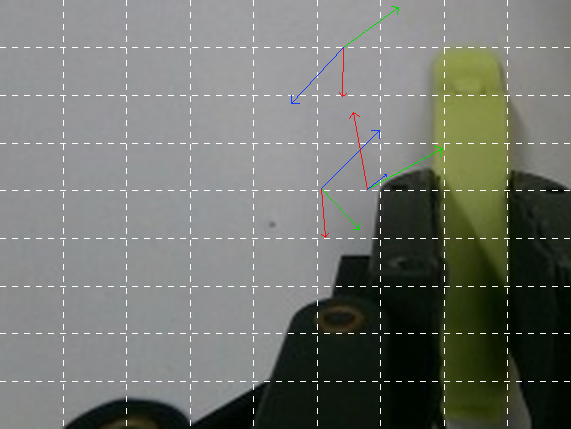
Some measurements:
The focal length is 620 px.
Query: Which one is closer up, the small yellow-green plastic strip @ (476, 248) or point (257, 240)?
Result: The small yellow-green plastic strip @ (476, 248).
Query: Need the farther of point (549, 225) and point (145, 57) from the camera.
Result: Point (145, 57).
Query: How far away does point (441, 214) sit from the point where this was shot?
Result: 8.6 centimeters.
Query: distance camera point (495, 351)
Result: 8.2 centimeters.
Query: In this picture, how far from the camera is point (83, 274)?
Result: 12.4 centimeters.
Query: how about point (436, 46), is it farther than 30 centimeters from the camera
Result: No.
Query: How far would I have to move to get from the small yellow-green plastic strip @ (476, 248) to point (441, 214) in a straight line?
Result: 0.7 centimeters.
